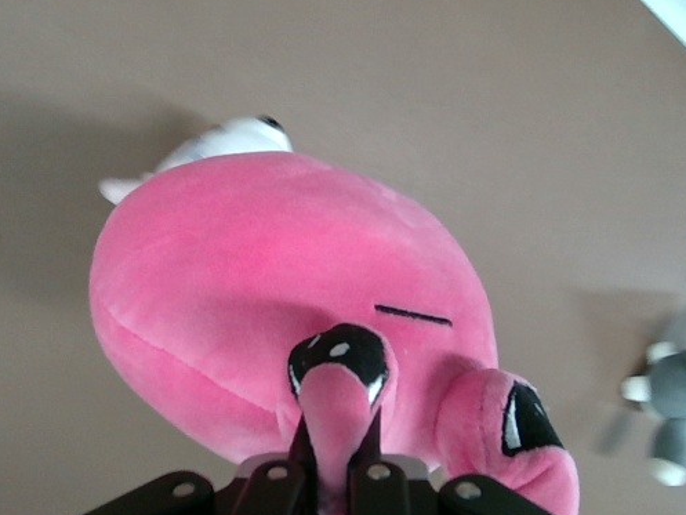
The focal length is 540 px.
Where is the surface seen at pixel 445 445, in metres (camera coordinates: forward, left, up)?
(0.175, -0.034, -0.062)

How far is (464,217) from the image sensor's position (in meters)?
0.638

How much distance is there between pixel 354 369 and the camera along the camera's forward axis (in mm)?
150

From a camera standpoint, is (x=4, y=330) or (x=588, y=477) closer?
(x=4, y=330)

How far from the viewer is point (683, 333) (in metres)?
0.852

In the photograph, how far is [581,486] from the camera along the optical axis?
851mm

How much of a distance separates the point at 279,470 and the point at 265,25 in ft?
1.543

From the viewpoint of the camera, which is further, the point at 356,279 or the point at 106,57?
the point at 106,57

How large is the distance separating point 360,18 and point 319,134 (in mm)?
123

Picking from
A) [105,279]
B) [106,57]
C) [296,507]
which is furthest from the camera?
[106,57]

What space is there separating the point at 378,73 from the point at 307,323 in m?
0.430

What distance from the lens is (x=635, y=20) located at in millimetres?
658

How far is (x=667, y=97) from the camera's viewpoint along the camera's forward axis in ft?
2.328

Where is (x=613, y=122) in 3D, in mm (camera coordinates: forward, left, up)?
(685, -359, 180)

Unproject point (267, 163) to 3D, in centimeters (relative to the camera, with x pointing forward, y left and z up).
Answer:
(22.1, 3.1, 3.9)

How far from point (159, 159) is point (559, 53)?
1.565ft

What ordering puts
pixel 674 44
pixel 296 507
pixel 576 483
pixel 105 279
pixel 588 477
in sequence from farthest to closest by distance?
pixel 588 477 > pixel 674 44 > pixel 105 279 > pixel 576 483 > pixel 296 507

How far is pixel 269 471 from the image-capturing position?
12.0cm

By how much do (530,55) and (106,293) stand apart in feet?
1.896

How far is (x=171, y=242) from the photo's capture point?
7.74 inches

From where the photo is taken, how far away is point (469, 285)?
213 millimetres

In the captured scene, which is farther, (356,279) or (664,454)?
(664,454)

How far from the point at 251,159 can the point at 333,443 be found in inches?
5.13
